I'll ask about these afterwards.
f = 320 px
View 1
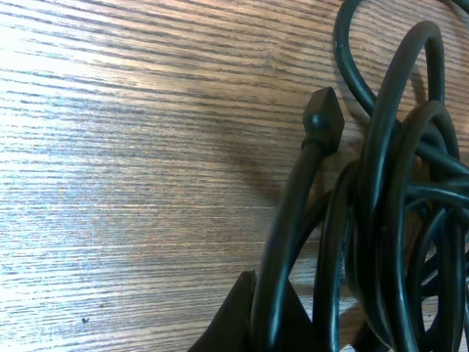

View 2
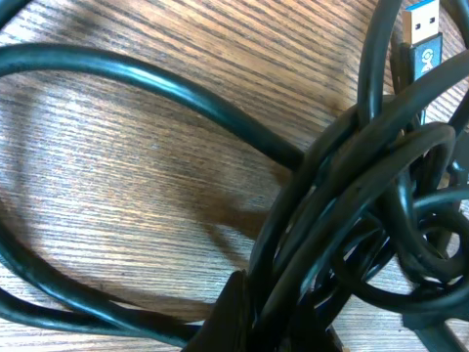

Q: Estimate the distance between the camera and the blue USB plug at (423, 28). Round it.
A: 4 inches.
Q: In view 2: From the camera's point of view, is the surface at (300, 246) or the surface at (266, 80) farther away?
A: The surface at (266, 80).
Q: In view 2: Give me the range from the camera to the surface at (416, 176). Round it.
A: 4 inches.
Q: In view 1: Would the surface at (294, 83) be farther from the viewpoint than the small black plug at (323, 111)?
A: Yes.
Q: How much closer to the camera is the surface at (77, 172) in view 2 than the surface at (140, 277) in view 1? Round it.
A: 1 inch.
